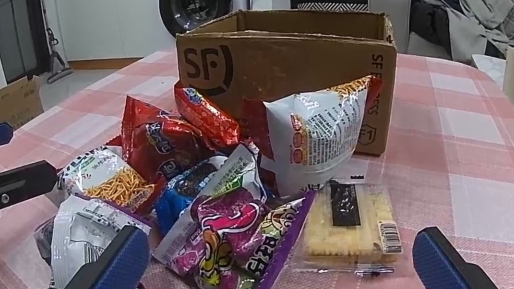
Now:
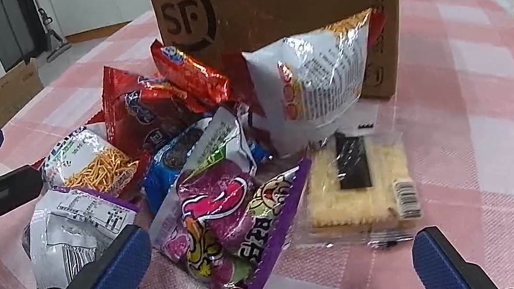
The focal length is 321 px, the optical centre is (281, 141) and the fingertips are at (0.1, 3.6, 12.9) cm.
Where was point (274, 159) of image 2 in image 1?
[275, 198]
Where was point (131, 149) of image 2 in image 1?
[146, 174]
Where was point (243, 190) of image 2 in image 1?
[256, 212]
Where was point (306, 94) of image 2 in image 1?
[311, 142]
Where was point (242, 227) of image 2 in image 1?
[252, 243]
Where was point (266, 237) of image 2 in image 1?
[271, 254]
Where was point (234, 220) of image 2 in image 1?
[246, 237]
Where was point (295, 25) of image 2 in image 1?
[303, 83]
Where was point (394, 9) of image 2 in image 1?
[391, 77]
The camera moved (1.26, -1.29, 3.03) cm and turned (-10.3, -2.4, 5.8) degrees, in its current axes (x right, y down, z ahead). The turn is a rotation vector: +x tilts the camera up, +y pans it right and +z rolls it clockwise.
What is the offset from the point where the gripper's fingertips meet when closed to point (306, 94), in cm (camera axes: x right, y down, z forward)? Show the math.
In image 1: (311, 142)
Lens distortion: small
Without the rotation = (311, 142) rotated by (10.3, 2.4, -5.8) degrees = (322, 80)
Parallax in x = 322 - 306 = 16 px
Pixels from centre = 322 - 281 = 41 px
Depth = (focal length * move right - pixels from centre * move ahead) / parallax = (321 * 1.26 - 41 * 3.03) / 16 = (404.46 - 124.23) / 16 = 280.23 / 16 = 17.5 cm
Right of the camera = (x - centre x) * depth / focal length = (306 - 281) * 17.5 / 321 = 1.4 cm
Down from the camera = (y - centre y) * depth / focal length = (94 - 141) * 17.5 / 321 = -2.6 cm
Offset = (right, down, depth) - fingertips = (1.4, -2.6, 17.5) - (0.1, 3.6, 12.9) = (1.3, -6.2, 4.6) cm
Between the fingers? no
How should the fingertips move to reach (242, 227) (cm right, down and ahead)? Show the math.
In image 1: (252, 243)
Lens distortion: small
Without the rotation = (252, 243) rotated by (10.3, 2.4, -5.8) degrees = (274, 184)
Parallax in y = 184 - 227 = -43 px
Pixels from centre = 184 - 141 = 43 px
Depth = (focal length * move down - pixels from centre * move ahead) / parallax = (321 * (-1.29) - 43 * 3.03) / (-43) = (-414.09 - 130.29) / (-43) = -544.38 / (-43) = 12.7 cm
Right of the camera = (x - centre x) * depth / focal length = (242 - 281) * 12.7 / 321 = -1.5 cm
Down from the camera = (y - centre y) * depth / focal length = (227 - 141) * 12.7 / 321 = 3.4 cm
Offset = (right, down, depth) - fingertips = (-1.5, 3.4, 12.7) - (0.1, 3.6, 12.9) = (-1.6, -0.2, -0.2) cm
Between the fingers? yes
